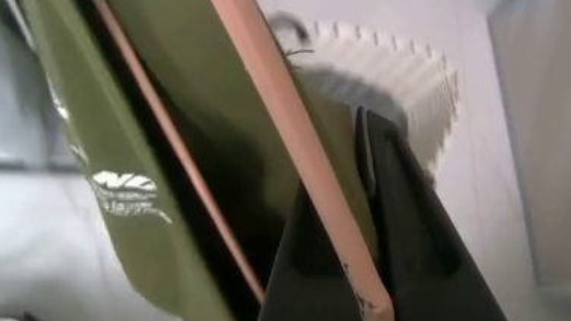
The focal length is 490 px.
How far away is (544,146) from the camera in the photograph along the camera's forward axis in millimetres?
1260

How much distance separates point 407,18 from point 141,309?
1041mm

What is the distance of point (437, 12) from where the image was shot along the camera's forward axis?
4.680 ft

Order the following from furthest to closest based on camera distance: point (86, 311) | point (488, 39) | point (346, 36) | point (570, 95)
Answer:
point (488, 39) > point (570, 95) > point (86, 311) > point (346, 36)

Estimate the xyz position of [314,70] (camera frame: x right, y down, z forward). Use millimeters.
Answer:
(58, -174, 925)

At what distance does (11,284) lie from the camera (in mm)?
996

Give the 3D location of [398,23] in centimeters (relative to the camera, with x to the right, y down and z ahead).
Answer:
(32.9, -40.1, 138.7)

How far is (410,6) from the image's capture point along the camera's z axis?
1.407 meters

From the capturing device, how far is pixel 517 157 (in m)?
1.338

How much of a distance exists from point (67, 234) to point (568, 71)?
1.252 metres

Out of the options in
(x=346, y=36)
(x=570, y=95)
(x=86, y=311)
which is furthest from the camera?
(x=570, y=95)

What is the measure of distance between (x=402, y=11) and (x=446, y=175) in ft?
1.642

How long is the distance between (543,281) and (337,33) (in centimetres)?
91.9

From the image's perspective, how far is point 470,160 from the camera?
130.9 cm

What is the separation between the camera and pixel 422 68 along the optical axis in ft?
2.819

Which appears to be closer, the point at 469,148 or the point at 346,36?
the point at 346,36

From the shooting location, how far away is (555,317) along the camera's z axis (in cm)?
127.0

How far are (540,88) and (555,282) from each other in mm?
517

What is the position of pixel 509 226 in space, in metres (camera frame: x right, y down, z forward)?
(0.607, 0.179, 1.290)

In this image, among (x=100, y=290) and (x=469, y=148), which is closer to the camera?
(x=100, y=290)

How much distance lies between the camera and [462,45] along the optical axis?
1418 millimetres

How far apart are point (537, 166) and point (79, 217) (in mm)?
1137
